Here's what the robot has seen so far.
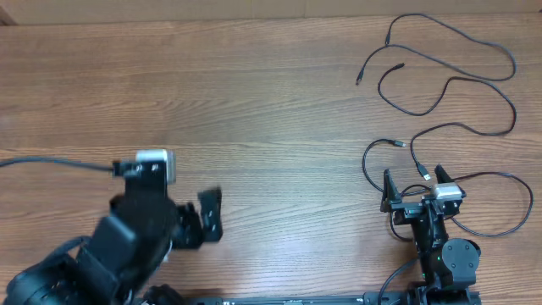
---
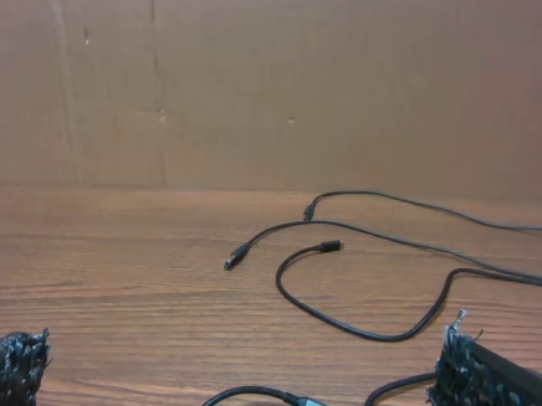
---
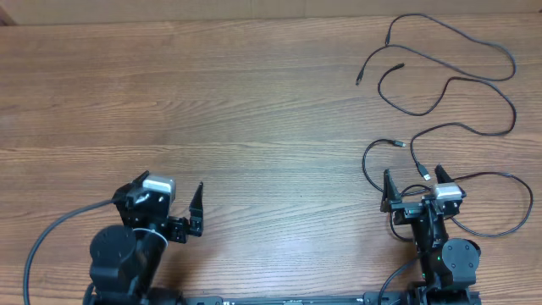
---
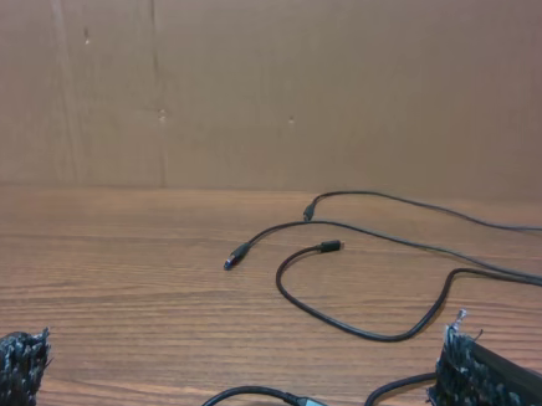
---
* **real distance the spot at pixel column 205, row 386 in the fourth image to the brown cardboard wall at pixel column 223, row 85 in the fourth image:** 41 cm
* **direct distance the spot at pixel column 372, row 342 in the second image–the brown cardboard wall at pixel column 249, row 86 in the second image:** 38 cm
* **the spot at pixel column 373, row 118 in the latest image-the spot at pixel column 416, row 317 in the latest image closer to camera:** the spot at pixel column 416, row 317 in the latest image
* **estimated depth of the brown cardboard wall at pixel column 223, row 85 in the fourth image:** 58 cm
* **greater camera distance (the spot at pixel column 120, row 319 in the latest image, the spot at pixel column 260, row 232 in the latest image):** the spot at pixel column 260, row 232 in the latest image
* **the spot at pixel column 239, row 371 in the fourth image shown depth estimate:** 32 cm
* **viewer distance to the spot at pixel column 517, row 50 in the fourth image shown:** 55 cm
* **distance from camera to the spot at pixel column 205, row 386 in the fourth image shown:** 30 cm
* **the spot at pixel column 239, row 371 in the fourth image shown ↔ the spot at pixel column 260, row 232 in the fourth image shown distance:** 22 cm
